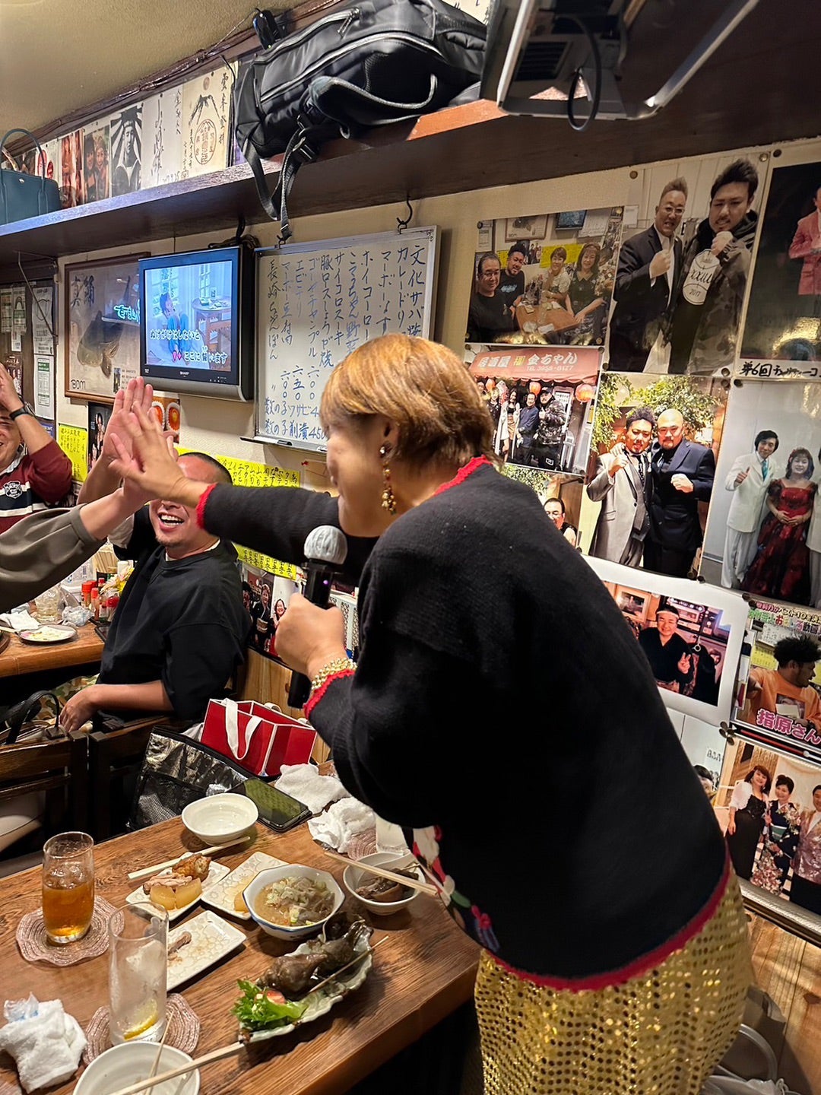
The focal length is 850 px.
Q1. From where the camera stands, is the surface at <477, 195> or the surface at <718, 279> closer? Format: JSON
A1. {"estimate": "surface at <718, 279>"}

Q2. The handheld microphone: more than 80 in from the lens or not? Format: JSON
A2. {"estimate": false}

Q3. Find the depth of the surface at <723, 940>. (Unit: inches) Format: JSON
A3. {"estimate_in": 37.1}

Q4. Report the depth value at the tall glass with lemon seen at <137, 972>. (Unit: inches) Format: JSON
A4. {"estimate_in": 39.6}

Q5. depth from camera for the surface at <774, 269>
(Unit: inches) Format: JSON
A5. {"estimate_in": 47.6}

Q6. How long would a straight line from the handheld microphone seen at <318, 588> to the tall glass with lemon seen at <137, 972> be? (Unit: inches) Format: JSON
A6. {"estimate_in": 19.9}

